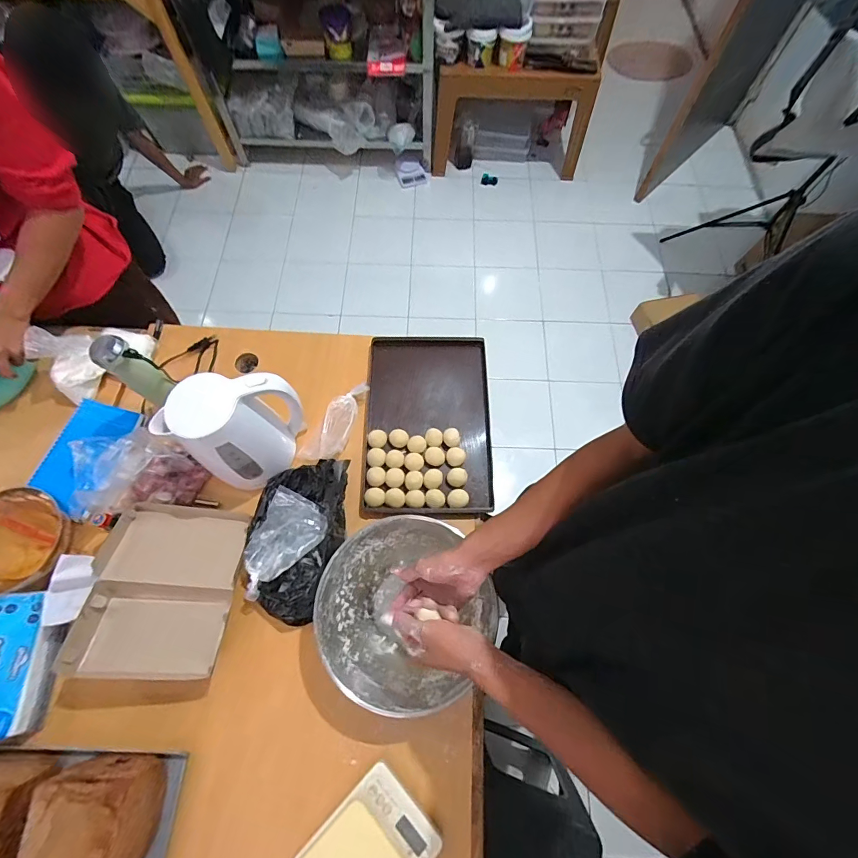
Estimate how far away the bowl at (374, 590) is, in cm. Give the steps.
Opposite edges: (406, 515), (406, 719)
Physical size ≈ 32.2 cm
Size in the image = 719 - 515 = 204 px
Focal length ≈ 400 px
Distance from the camera = focal length · physical size / size in the image = 400 · 32.2 / 204 = 63.1 cm
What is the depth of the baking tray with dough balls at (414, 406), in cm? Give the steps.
Opposite edges: (428, 337), (428, 515)
Physical size ≈ 35.5 cm
Size in the image = 515 - 337 = 178 px
Distance from the camera = focal length · physical size / size in the image = 400 · 35.5 / 178 = 79.8 cm
